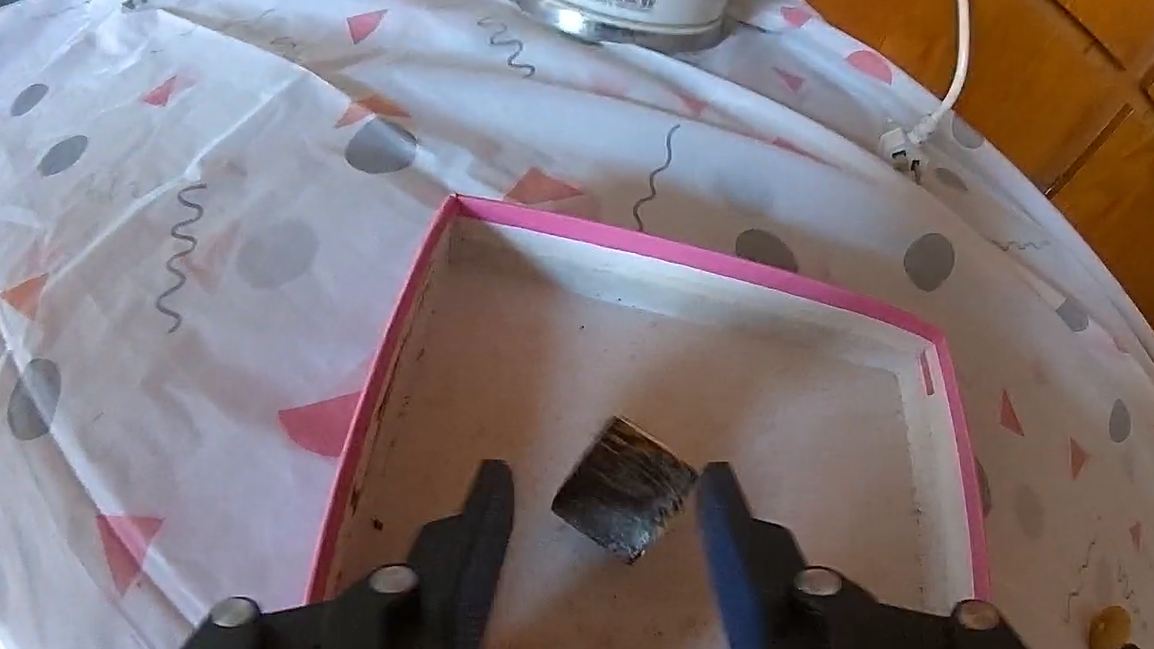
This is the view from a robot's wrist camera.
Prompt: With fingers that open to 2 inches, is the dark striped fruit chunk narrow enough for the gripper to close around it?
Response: Yes.

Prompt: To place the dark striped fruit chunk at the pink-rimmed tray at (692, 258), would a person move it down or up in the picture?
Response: Up.

